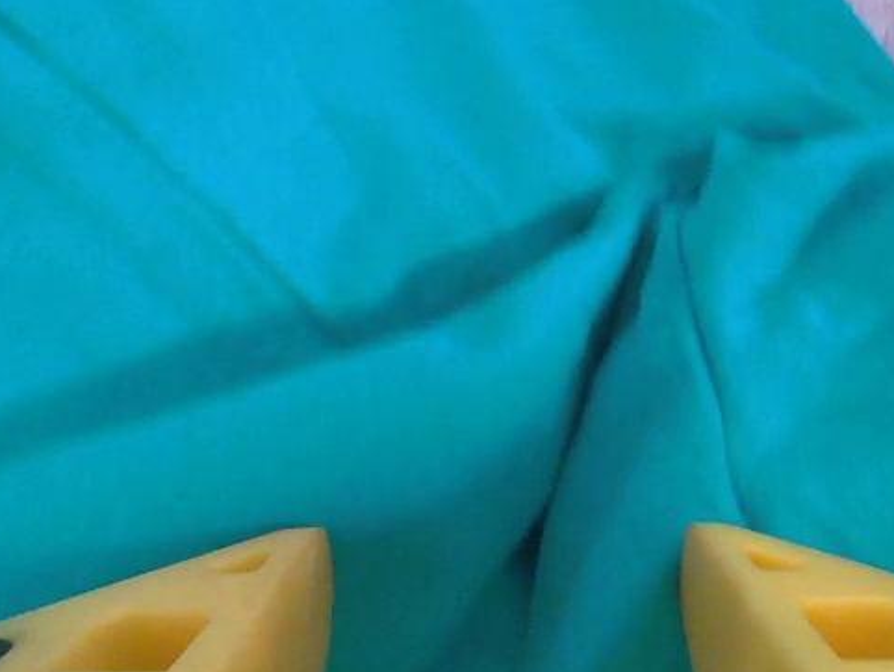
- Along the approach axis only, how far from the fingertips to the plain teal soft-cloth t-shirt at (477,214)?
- Around 2.2 in
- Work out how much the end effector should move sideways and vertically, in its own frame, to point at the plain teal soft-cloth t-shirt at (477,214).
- Left: 0.2 in, up: 1.1 in
